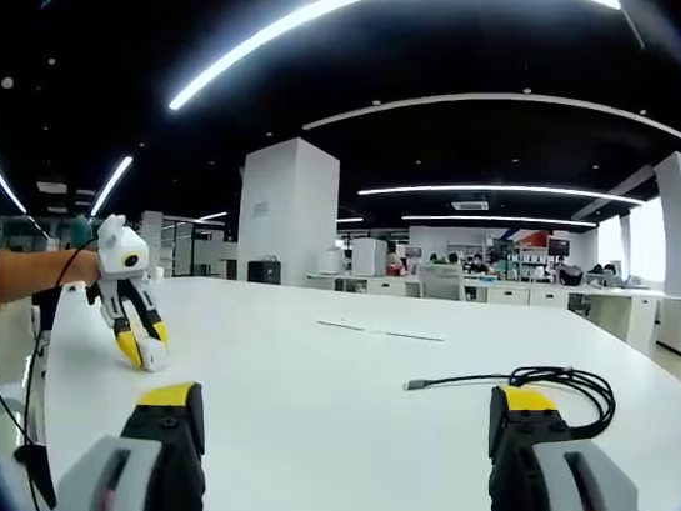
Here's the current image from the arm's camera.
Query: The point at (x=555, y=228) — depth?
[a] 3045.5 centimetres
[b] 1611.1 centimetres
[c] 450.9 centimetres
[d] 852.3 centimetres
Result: c
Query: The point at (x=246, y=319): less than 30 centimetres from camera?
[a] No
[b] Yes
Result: a
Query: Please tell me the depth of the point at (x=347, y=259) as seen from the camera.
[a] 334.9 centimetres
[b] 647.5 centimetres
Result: a
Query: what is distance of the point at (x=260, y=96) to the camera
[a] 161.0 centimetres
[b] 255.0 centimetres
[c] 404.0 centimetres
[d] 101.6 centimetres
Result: b
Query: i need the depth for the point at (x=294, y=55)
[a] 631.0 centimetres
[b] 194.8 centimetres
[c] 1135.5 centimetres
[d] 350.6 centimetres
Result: b
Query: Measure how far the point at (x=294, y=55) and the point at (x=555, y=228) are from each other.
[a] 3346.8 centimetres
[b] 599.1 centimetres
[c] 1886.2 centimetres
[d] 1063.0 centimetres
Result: b
